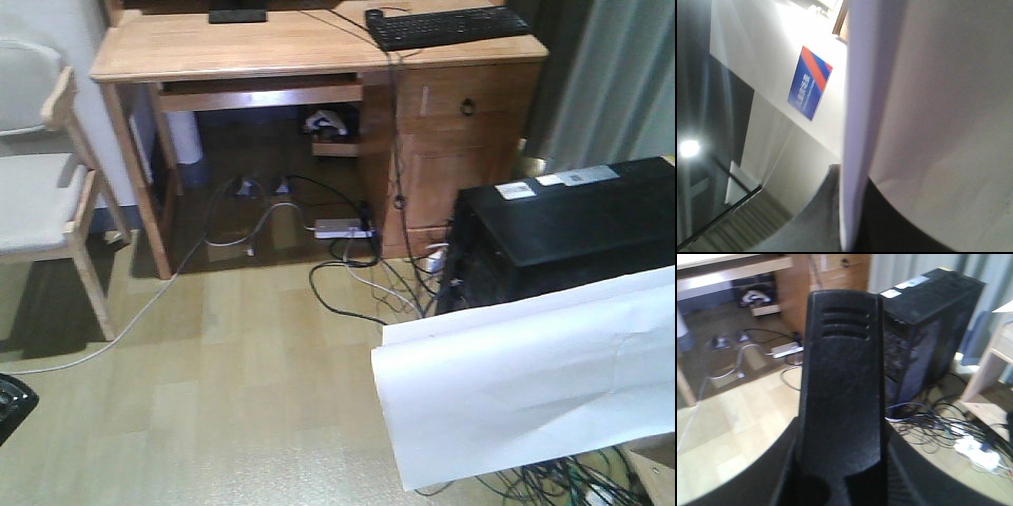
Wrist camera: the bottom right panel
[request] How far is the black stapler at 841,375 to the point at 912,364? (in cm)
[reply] 112.5 cm
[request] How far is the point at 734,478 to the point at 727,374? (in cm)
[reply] 165.1 cm
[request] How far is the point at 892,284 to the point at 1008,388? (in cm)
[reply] 107.7 cm
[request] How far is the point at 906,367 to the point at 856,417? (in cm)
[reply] 109.8 cm
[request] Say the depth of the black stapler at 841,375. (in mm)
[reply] 101 mm
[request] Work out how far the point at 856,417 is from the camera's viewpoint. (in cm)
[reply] 9.5 cm
